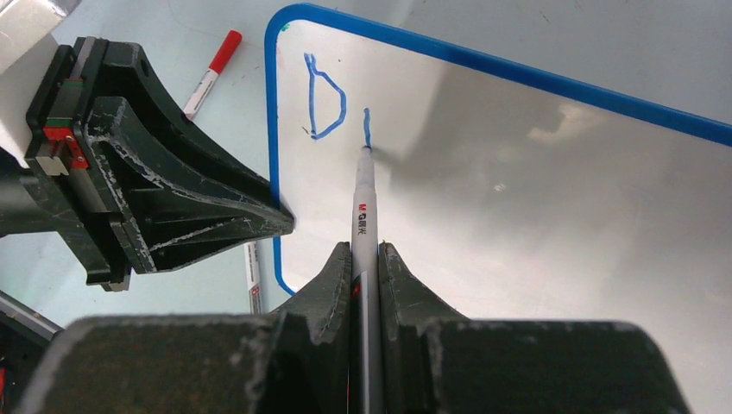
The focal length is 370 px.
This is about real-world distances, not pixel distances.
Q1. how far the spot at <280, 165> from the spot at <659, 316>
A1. 22 centimeters.

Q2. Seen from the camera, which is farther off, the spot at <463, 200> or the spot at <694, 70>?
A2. The spot at <694, 70>.

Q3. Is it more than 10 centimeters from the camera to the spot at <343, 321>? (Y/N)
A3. N.

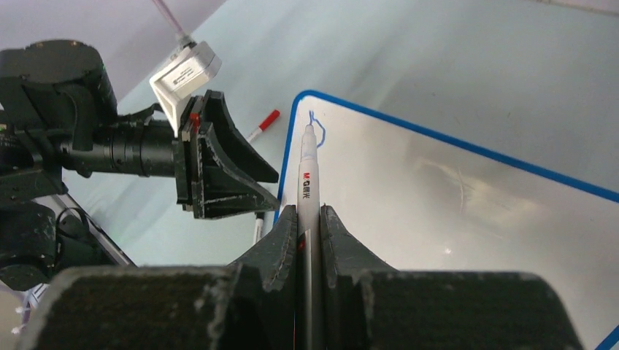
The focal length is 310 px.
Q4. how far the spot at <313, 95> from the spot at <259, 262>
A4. 24 centimeters.

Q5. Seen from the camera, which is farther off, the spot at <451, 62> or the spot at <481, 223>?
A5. The spot at <451, 62>.

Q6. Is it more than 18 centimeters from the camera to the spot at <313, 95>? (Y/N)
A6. Y.

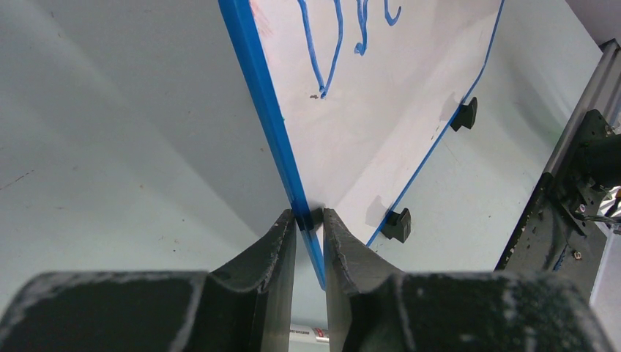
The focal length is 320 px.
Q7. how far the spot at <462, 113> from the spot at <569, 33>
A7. 37 centimeters.

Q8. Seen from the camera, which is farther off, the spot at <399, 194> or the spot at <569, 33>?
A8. The spot at <569, 33>.

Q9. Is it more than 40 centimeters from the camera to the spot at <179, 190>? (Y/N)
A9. N.

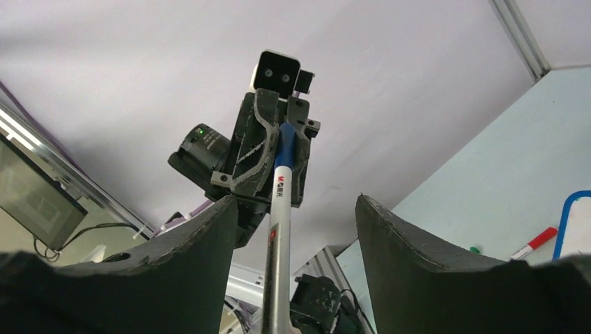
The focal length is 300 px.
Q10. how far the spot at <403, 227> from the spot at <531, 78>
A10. 94 centimeters.

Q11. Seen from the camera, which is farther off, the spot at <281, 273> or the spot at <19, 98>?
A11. The spot at <19, 98>.

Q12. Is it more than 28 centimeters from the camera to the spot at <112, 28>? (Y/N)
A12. Y.

